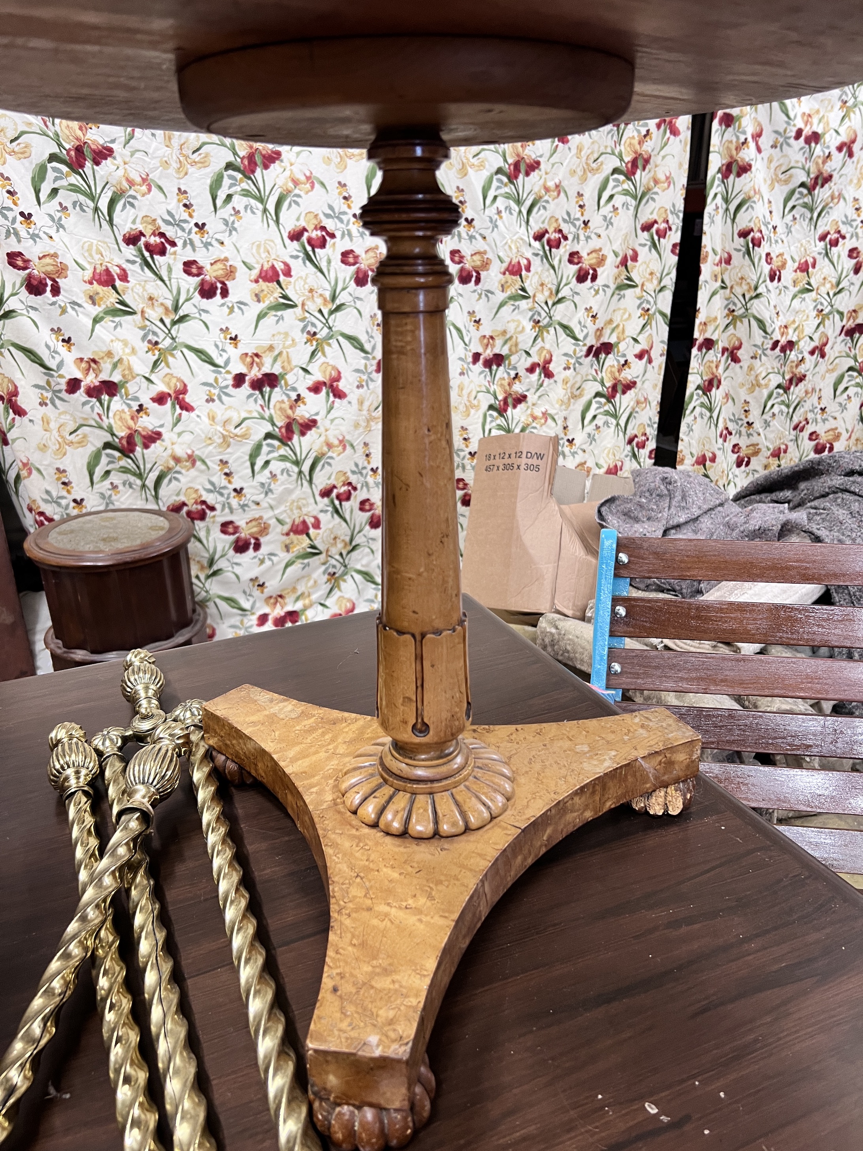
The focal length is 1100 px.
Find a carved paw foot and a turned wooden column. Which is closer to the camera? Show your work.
Carved paw foot: at (666, 799), depth ≈ 100.5 cm
Turned wooden column: at (418, 472), depth ≈ 87.1 cm
Depths: 87.1 < 100.5
Closer to the camera: turned wooden column
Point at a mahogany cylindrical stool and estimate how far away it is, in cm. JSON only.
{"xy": [116, 583], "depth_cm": 219.2}
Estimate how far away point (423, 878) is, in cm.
88.0
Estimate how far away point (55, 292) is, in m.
2.358
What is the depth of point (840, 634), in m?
1.434
